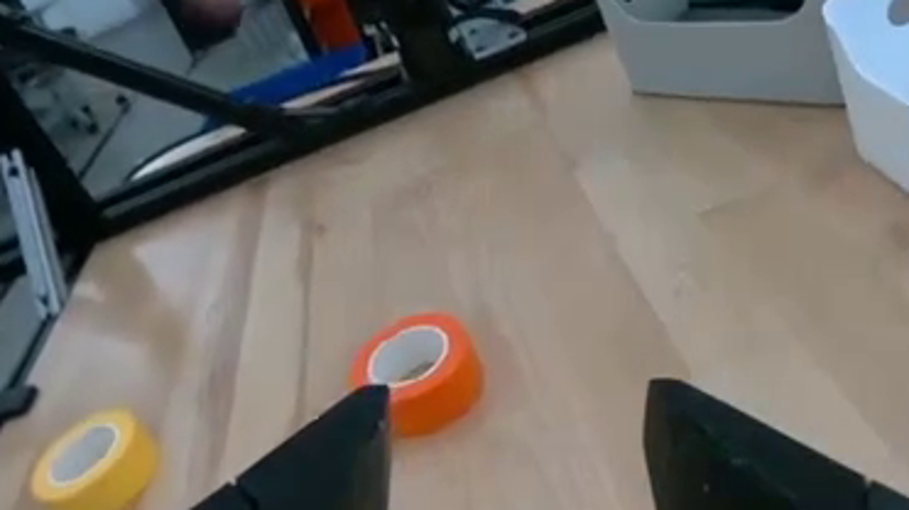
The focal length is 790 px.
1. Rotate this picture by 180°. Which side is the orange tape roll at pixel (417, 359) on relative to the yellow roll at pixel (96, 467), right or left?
left
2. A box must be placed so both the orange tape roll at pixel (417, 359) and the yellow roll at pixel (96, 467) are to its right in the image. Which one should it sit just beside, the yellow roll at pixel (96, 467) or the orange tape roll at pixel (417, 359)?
the yellow roll
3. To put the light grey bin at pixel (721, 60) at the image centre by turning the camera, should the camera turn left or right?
right
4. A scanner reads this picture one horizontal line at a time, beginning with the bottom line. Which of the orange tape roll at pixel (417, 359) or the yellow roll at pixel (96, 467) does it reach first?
the yellow roll
